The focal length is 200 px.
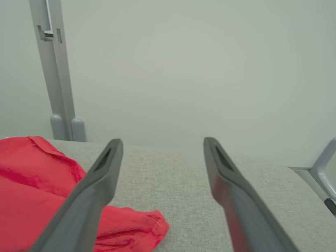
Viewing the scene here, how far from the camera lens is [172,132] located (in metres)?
0.68

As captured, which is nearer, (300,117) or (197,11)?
(197,11)

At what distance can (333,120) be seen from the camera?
703 mm

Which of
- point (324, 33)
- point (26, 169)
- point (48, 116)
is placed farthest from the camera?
point (48, 116)

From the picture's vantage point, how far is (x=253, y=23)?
0.52m

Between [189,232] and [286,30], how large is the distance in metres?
0.55

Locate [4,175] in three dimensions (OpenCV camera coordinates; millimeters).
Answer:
(-200, 62, 233)

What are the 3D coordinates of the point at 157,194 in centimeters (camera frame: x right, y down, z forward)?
(-1.4, 9.4, 27.7)

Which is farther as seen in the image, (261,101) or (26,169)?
(261,101)

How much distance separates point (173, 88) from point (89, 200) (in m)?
0.55

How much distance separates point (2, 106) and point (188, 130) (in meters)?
0.60

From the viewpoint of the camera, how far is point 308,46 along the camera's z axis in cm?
56.2

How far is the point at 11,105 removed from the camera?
23.81 inches

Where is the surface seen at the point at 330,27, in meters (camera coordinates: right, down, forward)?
(0.420, -0.256, 0.539)

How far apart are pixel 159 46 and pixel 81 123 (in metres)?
0.34

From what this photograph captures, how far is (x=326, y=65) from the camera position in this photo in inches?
23.40

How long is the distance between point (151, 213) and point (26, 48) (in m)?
0.56

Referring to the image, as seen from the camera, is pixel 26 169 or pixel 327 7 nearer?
pixel 26 169

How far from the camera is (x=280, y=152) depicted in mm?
765

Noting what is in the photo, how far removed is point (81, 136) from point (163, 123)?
10.96 inches

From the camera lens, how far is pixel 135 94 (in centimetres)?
60.1

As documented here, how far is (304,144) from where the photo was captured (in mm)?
748

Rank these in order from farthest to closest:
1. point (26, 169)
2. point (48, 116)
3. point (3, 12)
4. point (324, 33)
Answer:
point (48, 116) > point (324, 33) > point (3, 12) > point (26, 169)
